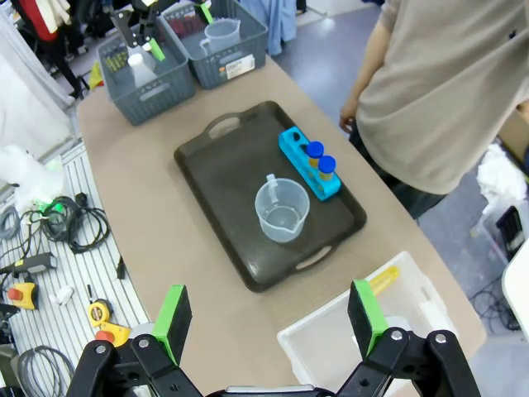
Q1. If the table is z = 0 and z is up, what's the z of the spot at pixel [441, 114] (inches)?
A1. Its height is 7.5 in.

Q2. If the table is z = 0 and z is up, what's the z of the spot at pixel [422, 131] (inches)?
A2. It's 5.0 in up.

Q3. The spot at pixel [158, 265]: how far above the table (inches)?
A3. It's 0.0 in up.

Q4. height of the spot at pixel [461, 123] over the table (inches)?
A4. Its height is 7.9 in.

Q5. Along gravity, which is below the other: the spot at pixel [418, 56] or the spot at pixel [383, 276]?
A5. It's the spot at pixel [383, 276].

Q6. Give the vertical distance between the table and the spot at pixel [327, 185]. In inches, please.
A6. It's 2.4 in up.

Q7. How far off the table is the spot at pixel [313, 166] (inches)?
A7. Its height is 2.7 in.

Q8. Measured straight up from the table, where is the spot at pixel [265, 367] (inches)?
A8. It's 0.0 in up.

